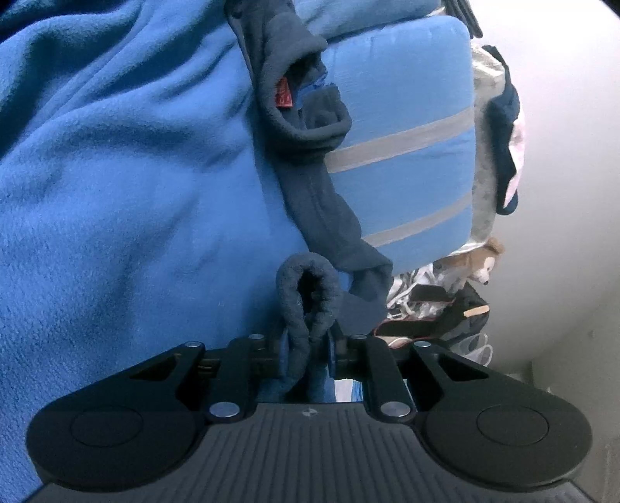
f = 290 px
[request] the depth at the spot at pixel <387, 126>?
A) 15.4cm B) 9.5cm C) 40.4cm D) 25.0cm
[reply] C) 40.4cm
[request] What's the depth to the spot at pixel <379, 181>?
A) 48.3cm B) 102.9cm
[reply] A) 48.3cm
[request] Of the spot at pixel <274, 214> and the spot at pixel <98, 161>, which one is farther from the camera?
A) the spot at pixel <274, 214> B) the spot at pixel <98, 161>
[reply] A) the spot at pixel <274, 214>
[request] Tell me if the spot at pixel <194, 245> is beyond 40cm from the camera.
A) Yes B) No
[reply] B) No
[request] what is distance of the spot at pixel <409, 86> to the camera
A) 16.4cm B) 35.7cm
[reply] B) 35.7cm
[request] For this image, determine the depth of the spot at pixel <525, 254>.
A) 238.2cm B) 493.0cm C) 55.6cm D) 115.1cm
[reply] D) 115.1cm
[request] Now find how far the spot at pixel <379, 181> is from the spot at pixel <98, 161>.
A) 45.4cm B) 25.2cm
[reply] A) 45.4cm
